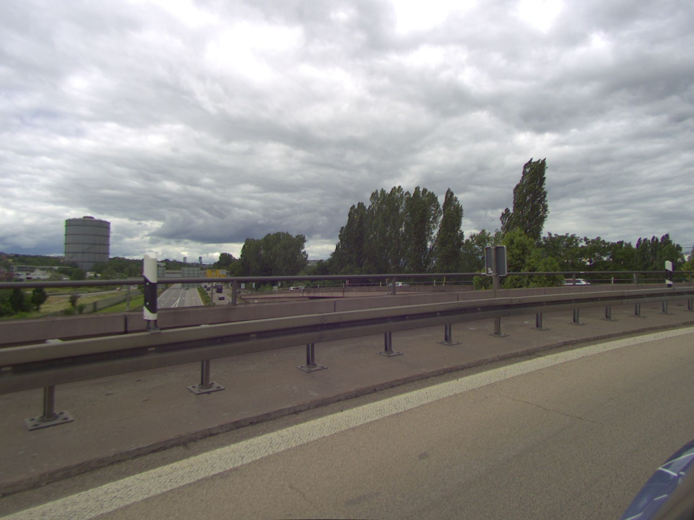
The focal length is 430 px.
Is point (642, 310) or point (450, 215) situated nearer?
point (642, 310)

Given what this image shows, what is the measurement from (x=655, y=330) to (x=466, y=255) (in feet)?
191

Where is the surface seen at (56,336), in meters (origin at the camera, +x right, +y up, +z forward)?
(-42.61, -10.71, 61.26)

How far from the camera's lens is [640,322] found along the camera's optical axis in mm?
9333

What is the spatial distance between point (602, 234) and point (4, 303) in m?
96.2

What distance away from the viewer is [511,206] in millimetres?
57408

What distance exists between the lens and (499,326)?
25.1 feet

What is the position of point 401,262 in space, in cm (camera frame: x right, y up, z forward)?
(998, -38, 7900)

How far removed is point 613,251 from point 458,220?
66.5 ft

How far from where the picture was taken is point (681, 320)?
9.83 m

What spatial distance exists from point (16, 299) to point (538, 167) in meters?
84.9

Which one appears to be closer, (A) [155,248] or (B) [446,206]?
(A) [155,248]

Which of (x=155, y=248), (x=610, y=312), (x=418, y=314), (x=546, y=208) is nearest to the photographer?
(x=155, y=248)

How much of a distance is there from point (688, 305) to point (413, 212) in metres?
64.8

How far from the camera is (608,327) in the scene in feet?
28.4

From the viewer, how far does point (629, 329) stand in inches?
337

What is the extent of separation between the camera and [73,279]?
13.9 ft

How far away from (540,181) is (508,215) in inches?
215

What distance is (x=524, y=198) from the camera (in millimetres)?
54331

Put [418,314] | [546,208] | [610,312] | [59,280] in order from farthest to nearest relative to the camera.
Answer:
1. [546,208]
2. [610,312]
3. [418,314]
4. [59,280]

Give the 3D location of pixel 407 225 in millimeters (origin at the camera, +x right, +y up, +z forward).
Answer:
(10735, 5940, 76494)

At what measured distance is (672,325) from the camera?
9.59 m

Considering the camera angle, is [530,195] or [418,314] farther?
[530,195]
